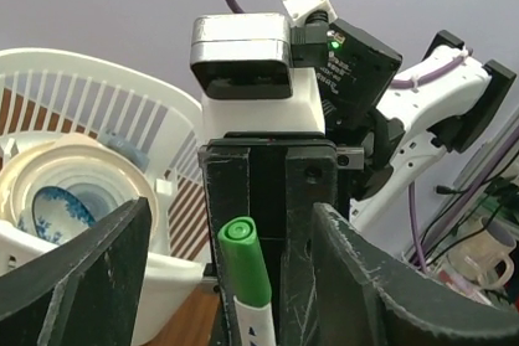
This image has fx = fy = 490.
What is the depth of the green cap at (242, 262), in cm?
15.9
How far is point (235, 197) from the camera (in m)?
0.22
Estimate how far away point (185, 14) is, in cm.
81.3
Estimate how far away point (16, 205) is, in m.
0.58
